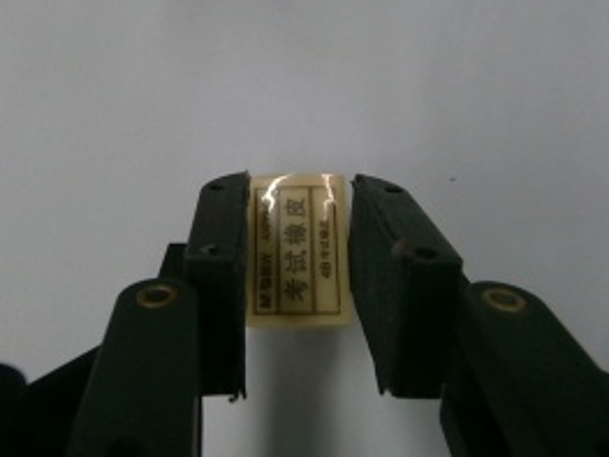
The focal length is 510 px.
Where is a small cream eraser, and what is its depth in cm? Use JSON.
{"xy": [299, 298], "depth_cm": 8.6}
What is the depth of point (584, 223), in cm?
12.1
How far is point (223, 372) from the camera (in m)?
0.073
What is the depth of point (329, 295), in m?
0.085
